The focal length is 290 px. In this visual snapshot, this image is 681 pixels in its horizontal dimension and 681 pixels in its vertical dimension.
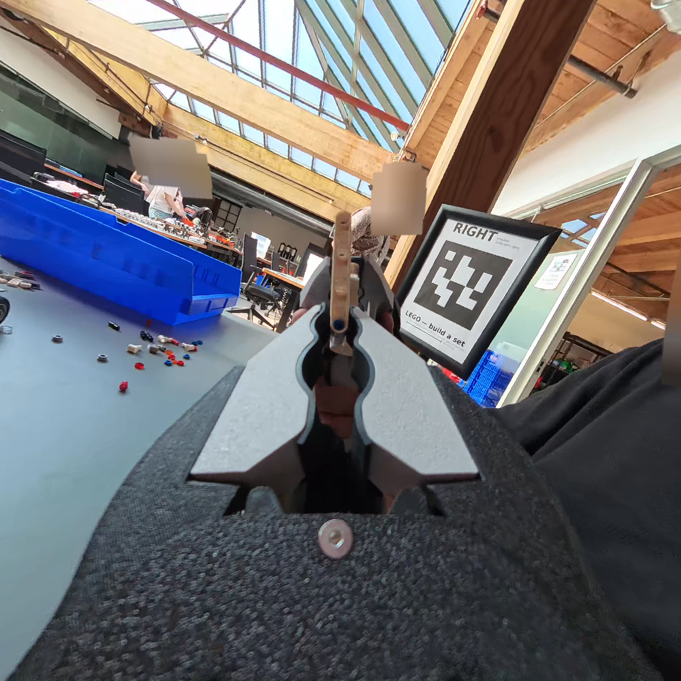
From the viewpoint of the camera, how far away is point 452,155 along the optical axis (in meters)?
0.735

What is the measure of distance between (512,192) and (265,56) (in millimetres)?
4290

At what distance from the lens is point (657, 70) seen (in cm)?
200.3

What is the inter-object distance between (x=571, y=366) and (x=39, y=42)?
10499mm

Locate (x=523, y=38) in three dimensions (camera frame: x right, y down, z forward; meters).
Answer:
(0.439, -0.722, 0.684)

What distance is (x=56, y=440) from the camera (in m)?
0.176

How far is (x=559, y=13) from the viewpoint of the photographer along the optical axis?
2.211 ft

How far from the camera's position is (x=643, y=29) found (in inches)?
79.81

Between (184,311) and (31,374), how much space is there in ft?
0.712

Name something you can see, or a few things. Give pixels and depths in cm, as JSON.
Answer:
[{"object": "blue bin", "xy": [110, 258], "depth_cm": 40.5}, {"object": "blue pin", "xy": [337, 325], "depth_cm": 12.2}]

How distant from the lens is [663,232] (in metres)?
3.436

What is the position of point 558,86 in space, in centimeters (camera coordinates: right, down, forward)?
(208.1, -242.2, 272.3)

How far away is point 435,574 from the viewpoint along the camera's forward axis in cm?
4.6

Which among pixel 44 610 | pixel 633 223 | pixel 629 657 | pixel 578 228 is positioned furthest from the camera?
pixel 633 223

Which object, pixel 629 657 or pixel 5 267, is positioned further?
pixel 5 267

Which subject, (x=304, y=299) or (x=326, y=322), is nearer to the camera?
(x=326, y=322)

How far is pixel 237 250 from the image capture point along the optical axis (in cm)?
484.2

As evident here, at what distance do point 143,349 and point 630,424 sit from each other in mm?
483
